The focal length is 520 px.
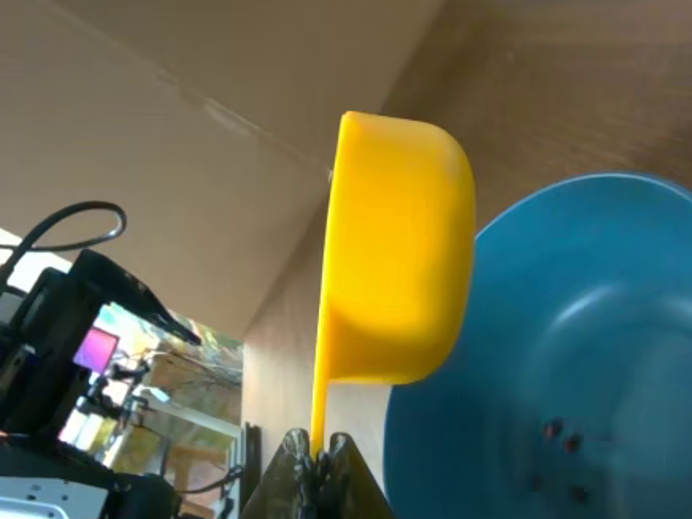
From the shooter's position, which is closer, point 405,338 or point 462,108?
point 405,338

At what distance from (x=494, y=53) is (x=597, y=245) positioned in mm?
452

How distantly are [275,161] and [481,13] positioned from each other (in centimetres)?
43.7

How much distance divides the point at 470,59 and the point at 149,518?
64.2cm

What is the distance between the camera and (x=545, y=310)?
26.7 cm

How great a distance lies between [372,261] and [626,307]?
0.183 m

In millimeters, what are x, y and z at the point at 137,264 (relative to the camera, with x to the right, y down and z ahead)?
(-420, 10, 1019)

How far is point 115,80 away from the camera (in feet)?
2.874

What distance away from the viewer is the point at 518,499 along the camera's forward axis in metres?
0.239

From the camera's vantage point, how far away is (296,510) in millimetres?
64

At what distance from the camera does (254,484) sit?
637 mm

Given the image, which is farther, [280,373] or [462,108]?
[280,373]

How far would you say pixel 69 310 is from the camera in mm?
309

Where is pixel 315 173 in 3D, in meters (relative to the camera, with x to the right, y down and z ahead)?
(-0.060, -0.163, 0.987)

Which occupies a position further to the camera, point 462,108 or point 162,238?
point 162,238

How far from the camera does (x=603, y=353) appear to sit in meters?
0.241

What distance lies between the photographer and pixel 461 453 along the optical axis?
0.837 ft

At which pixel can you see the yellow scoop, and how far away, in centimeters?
(402, 254), 10.2 centimeters
